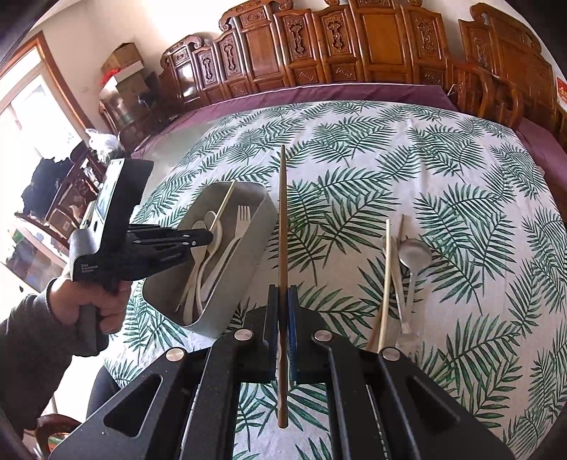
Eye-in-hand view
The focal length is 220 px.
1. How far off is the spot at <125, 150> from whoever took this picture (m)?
1.344 m
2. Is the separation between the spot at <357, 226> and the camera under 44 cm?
yep
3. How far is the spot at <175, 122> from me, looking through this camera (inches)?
53.8 in
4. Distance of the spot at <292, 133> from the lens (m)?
0.456 m
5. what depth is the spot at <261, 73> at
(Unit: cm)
106.5 cm
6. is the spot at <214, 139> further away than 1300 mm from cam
nope
